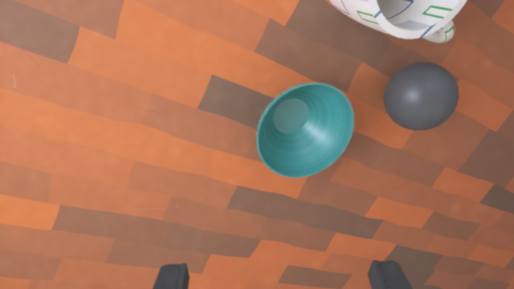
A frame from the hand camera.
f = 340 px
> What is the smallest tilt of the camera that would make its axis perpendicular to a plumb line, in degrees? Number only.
58
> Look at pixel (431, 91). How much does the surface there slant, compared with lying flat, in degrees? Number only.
38
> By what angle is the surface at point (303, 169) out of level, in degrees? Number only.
68
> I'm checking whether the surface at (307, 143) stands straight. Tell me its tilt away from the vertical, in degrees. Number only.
39
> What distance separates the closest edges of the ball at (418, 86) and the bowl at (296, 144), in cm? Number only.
3.7
